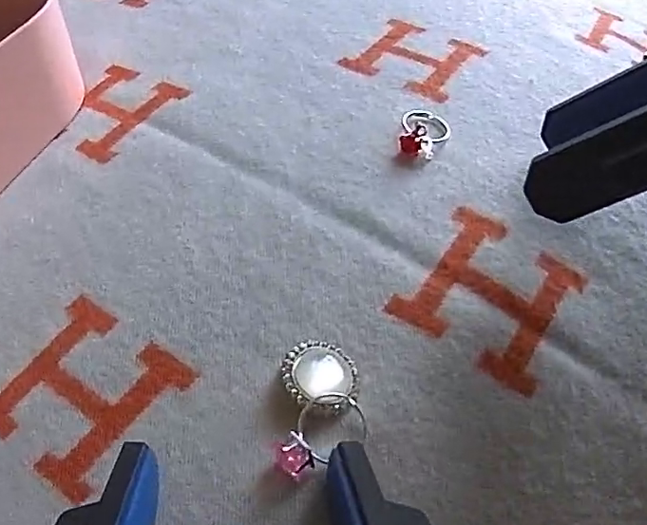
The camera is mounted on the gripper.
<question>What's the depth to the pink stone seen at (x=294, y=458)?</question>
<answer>5.0 in.</answer>
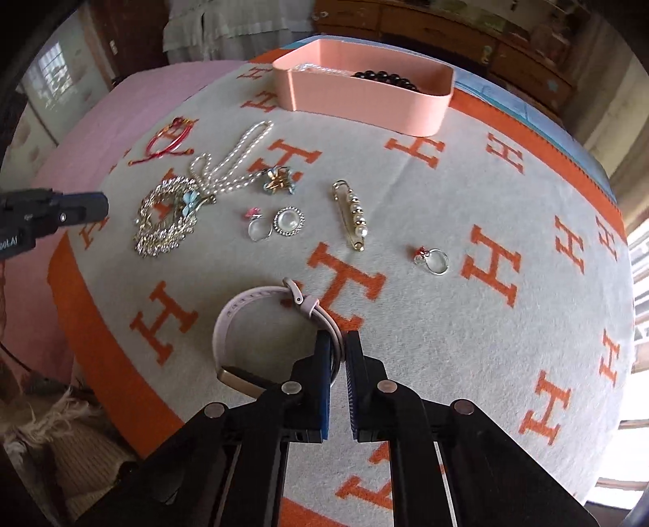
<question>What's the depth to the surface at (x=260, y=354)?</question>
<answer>5.1 in.</answer>
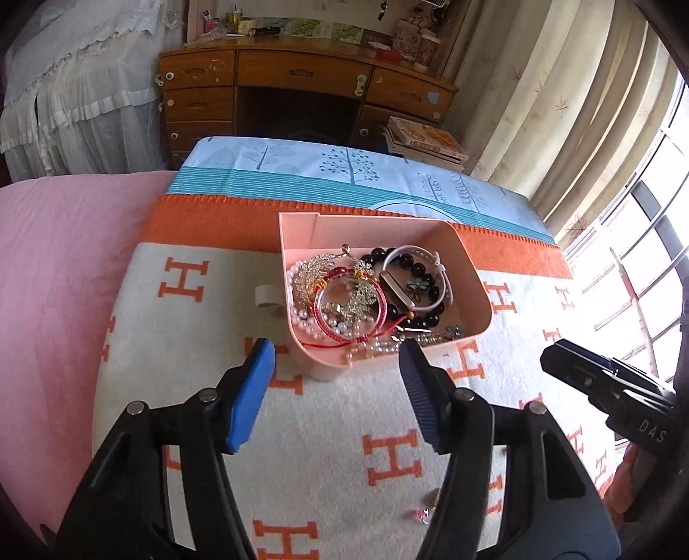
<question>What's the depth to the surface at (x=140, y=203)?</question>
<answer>15.9 in.</answer>
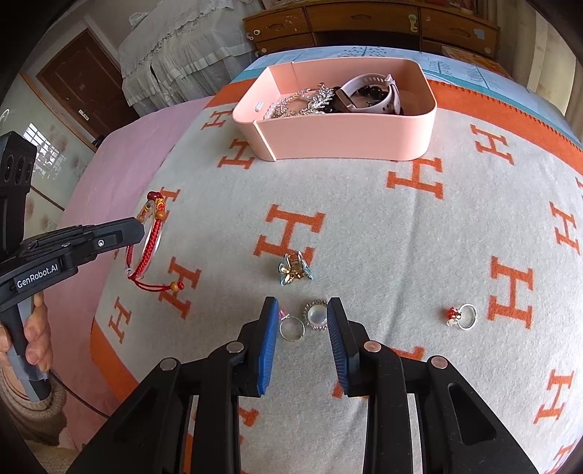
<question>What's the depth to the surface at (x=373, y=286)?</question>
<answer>5.3 in.</answer>
